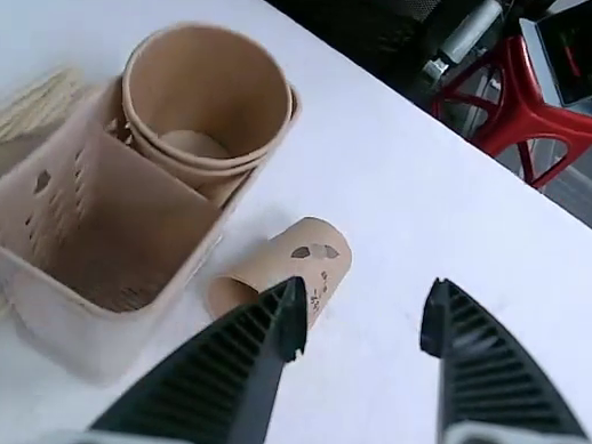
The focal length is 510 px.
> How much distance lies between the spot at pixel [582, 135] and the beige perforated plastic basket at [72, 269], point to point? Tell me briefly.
About 1182 millimeters, straight-line.
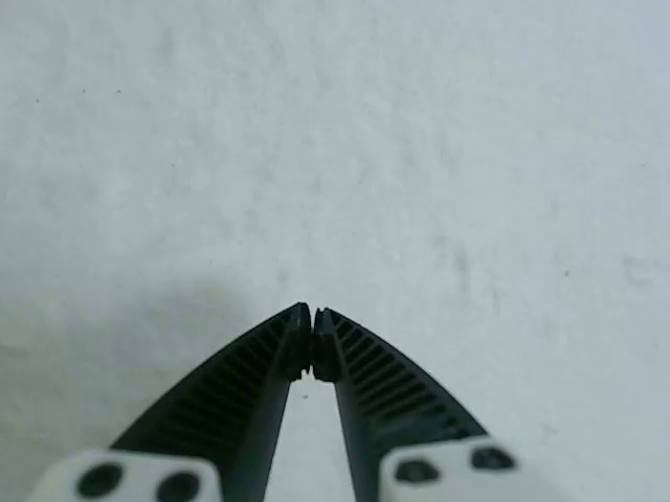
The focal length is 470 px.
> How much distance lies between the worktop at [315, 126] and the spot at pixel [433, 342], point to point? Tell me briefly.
About 98 millimeters, straight-line.
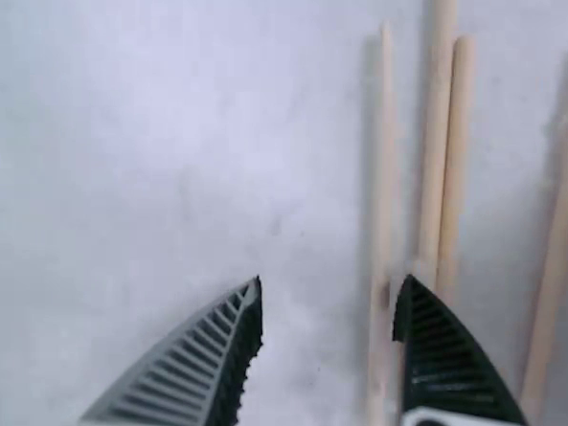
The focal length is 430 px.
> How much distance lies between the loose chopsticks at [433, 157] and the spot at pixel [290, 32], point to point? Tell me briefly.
About 57 millimeters, straight-line.
